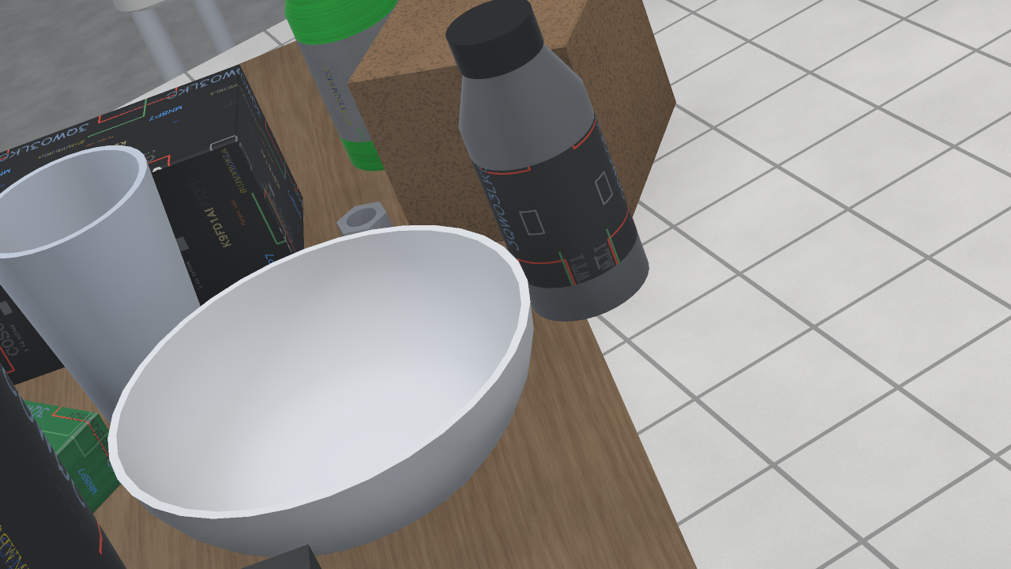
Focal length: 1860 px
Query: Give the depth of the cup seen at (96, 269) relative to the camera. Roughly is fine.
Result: Roughly 25 inches.
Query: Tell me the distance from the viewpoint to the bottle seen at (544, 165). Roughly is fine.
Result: Roughly 24 inches.
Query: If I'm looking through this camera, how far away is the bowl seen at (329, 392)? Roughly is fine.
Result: Roughly 26 inches.
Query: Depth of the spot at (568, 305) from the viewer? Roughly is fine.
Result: Roughly 26 inches.
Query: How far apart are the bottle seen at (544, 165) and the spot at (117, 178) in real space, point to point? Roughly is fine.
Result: Roughly 7 inches.
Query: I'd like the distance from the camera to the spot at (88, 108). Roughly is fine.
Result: Roughly 120 inches.
